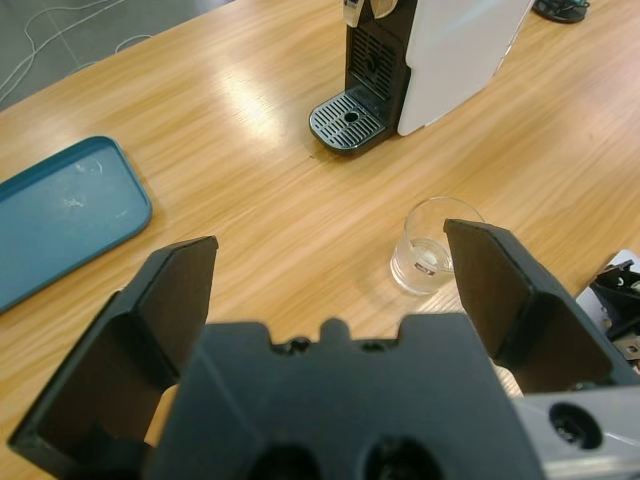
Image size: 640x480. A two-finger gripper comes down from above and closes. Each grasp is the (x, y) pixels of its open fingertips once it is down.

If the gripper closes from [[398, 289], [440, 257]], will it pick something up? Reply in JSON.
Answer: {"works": true}

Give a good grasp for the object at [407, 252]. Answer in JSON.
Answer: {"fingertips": [[394, 283], [428, 250]]}

